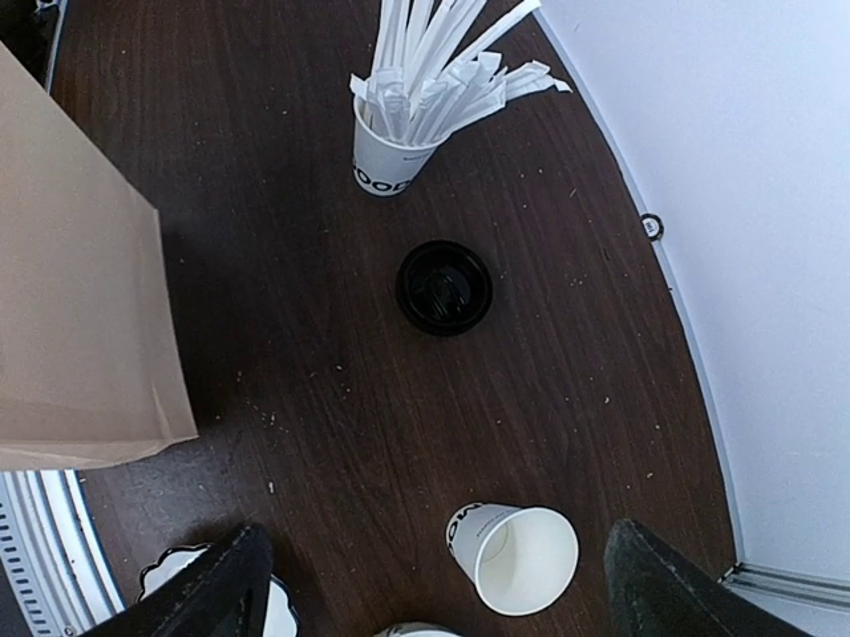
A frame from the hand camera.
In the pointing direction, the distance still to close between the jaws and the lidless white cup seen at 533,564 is 14.3 centimeters.
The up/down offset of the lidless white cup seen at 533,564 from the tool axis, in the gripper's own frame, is 21.5 centimeters down.
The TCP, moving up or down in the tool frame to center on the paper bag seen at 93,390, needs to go 2.9 centimeters down.
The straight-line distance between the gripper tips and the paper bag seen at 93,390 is 21.3 centimeters.
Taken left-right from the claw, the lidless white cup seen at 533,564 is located 7.7 centimeters right.
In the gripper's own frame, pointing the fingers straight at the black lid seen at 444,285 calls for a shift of 0.9 centimeters right and 5.9 centimeters down.
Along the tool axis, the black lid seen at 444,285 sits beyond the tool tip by 34.2 centimeters.
